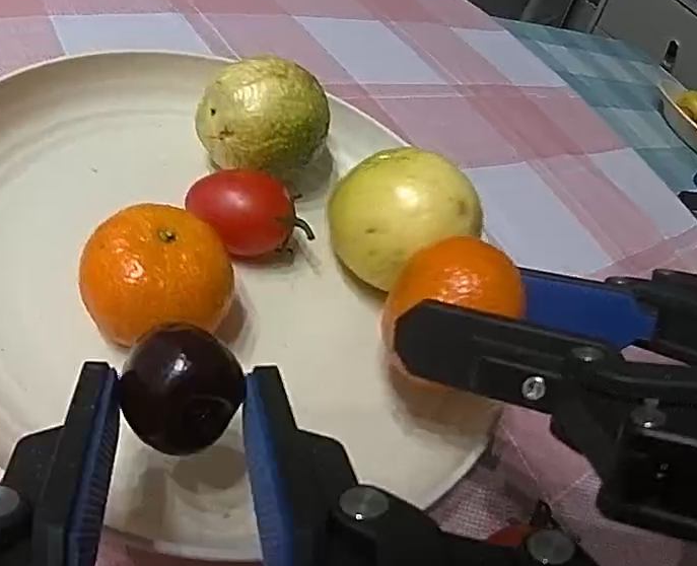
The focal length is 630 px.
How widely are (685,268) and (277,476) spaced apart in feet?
1.094

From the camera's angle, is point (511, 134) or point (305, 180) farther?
point (511, 134)

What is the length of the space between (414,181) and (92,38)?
0.185 m

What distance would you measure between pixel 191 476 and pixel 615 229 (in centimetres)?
27.8

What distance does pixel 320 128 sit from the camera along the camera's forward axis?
211mm

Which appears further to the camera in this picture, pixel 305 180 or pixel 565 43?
pixel 565 43

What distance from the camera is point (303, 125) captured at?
0.204m

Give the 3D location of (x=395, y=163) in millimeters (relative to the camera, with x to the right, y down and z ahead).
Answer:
(16, -37, 197)

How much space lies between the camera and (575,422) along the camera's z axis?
0.121 metres

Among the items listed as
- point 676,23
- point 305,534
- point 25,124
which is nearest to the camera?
point 305,534

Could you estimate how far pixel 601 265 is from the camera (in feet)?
0.990

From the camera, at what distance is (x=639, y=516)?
0.302 feet

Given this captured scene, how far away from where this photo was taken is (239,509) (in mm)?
147

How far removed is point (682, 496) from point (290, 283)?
145mm

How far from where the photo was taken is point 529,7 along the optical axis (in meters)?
1.700

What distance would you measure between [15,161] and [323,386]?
4.93 inches

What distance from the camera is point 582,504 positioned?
197mm

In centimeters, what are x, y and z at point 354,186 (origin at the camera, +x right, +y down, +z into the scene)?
(0.2, -3.1, 19.9)

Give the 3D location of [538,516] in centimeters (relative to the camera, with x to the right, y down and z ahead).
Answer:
(6.5, 7.4, 18.6)

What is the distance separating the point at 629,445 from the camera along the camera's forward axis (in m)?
0.100

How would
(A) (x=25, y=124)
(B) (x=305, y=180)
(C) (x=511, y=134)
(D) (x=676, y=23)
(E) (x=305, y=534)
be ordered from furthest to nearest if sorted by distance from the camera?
(D) (x=676, y=23) → (C) (x=511, y=134) → (B) (x=305, y=180) → (A) (x=25, y=124) → (E) (x=305, y=534)

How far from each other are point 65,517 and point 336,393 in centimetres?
11.5

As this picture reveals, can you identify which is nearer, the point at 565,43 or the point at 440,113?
the point at 440,113
